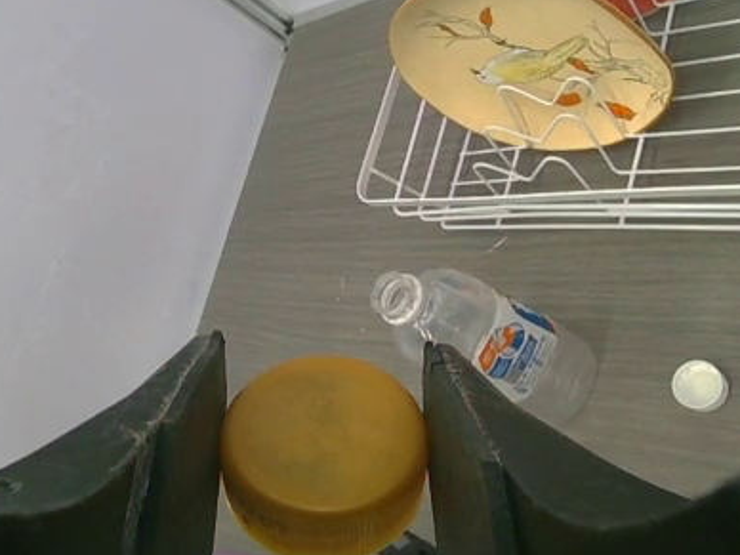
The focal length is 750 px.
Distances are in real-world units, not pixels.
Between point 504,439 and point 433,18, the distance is 49 cm.
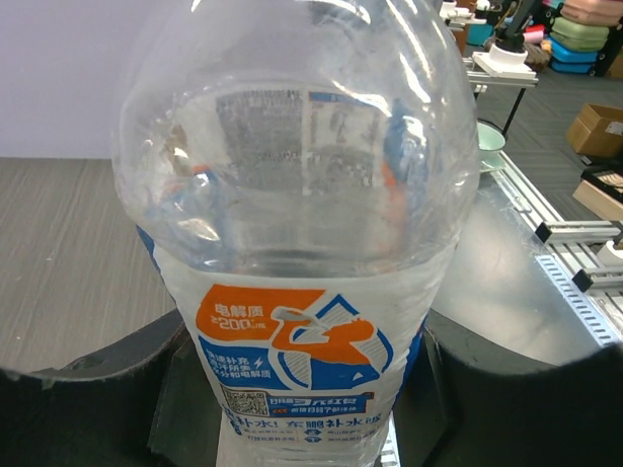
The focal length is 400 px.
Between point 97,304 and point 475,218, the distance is 63 cm.
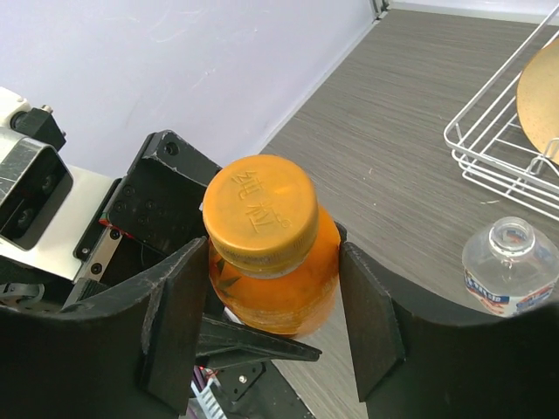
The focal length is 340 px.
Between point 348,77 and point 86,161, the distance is 54 cm.
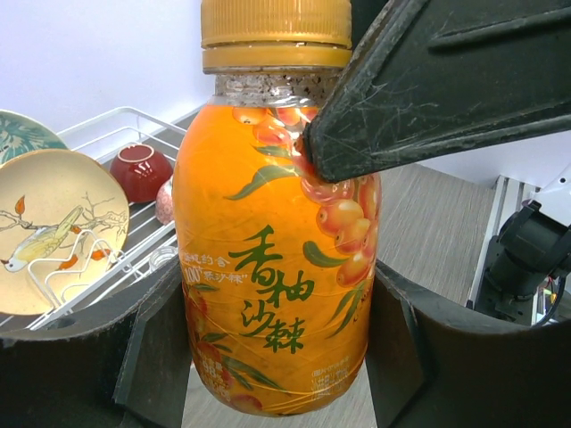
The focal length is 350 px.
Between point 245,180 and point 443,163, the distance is 79 cm.
